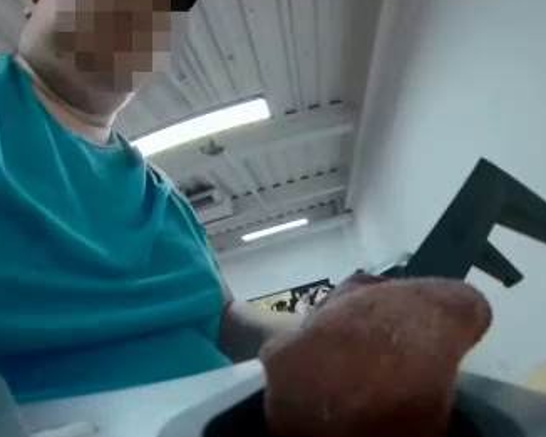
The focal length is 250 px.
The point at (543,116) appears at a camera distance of 0.5 m.
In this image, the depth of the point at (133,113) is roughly 2.3 m.
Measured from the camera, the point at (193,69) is 2.0 m away.
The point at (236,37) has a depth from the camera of 1.7 m.
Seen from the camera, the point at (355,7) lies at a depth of 1.5 m.
